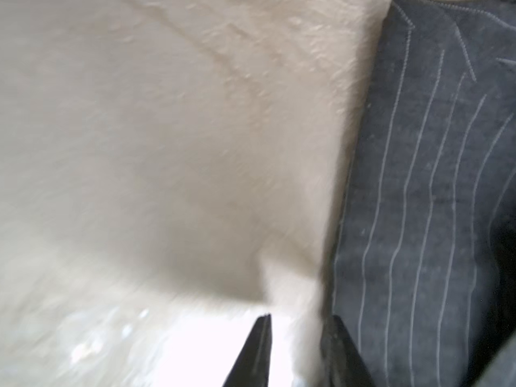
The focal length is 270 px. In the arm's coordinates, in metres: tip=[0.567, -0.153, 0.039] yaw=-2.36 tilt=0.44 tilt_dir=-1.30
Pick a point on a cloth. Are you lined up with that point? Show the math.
Cloth: pixel (484, 309)
Going straight down, the gripper lands at: (286, 307)
Offset right in the picture ≈ 0.085 m
Offset up in the picture ≈ -0.004 m
Picture right, in the arm's axes = (cos(yaw), sin(yaw)) = (cos(-2.36), sin(-2.36)) = (-0.710, -0.704)
Picture up, in the arm's axes = (-sin(yaw), cos(yaw)) = (0.704, -0.710)
Move = offset right · picture right + offset up · picture up = 0.085 · (-0.710, -0.704) + (-0.004) · (0.704, -0.710) = (-0.063, -0.057) m
Target = tip + move = (0.567, -0.153) + (-0.063, -0.057) = (0.504, -0.210) m
Distance to move = √((-0.063)² + (-0.057)²) = 0.085 m
Lined up (within 0.02 m)? 0.085 ≥ 0.02, so no
